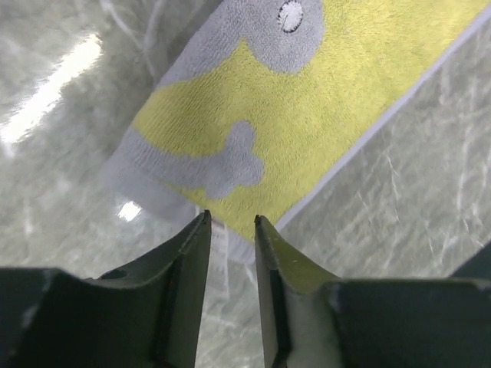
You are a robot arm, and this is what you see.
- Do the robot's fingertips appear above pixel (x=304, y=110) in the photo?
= No.
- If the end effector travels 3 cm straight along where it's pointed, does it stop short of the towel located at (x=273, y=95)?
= Yes.
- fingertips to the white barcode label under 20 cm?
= Yes.
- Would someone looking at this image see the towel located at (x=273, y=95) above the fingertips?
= Yes.
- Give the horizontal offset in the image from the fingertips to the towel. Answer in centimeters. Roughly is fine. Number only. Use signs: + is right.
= 2
